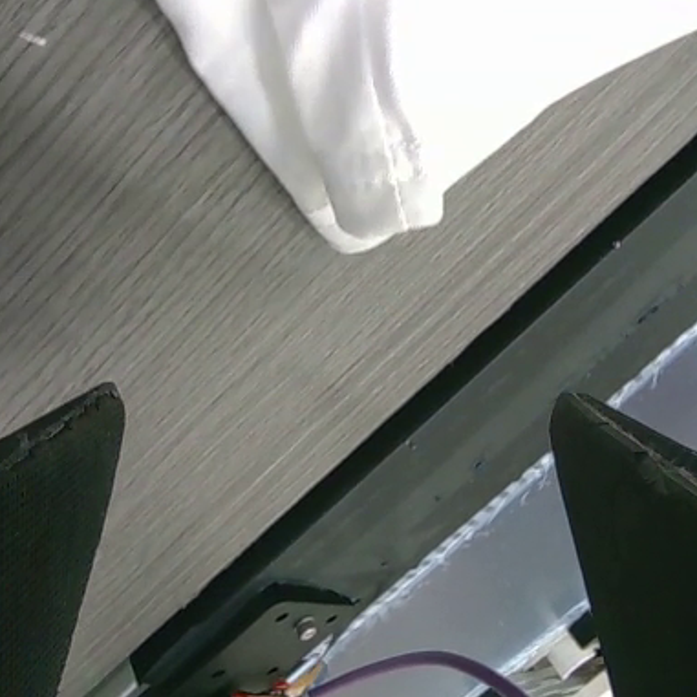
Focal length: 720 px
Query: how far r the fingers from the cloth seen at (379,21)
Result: 7.3 centimetres
